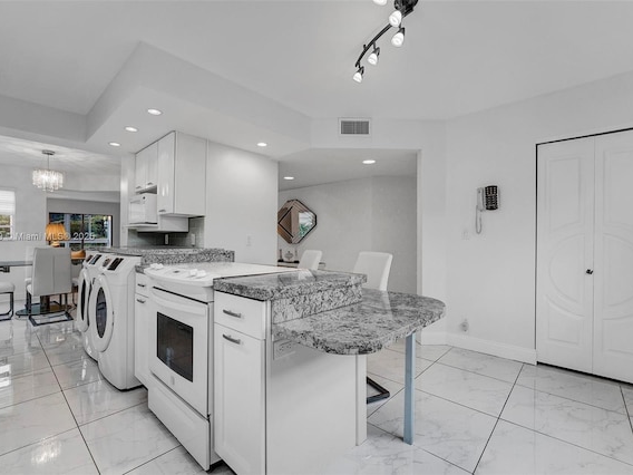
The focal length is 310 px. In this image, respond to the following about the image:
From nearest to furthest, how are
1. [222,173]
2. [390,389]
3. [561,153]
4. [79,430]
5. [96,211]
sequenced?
[79,430] < [390,389] < [561,153] < [222,173] < [96,211]

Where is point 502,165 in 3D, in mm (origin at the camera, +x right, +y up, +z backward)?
(1890, 734, -3206)

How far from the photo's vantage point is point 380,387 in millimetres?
2422

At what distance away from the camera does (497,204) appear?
320 centimetres

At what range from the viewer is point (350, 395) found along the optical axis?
171cm

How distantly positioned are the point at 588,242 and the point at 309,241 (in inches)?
173

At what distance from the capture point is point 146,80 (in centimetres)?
218

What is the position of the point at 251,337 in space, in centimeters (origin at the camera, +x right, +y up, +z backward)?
(-29, -44, -136)

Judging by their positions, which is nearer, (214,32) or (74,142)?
(214,32)

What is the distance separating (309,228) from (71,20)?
4.74m

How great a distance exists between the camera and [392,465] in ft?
5.34

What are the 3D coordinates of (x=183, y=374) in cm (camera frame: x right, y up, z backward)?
(-76, -78, -174)

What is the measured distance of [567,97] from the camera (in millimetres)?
2855

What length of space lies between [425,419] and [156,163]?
3.48m

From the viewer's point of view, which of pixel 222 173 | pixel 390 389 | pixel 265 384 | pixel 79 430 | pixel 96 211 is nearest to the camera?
pixel 265 384

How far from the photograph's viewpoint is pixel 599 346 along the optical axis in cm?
273

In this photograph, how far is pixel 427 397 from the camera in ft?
7.69

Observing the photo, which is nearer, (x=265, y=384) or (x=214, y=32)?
(x=265, y=384)

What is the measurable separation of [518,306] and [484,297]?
31 cm

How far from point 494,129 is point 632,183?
1.20 metres

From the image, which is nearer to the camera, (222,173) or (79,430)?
(79,430)

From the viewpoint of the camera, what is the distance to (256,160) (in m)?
3.96

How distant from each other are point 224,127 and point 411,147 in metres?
2.09
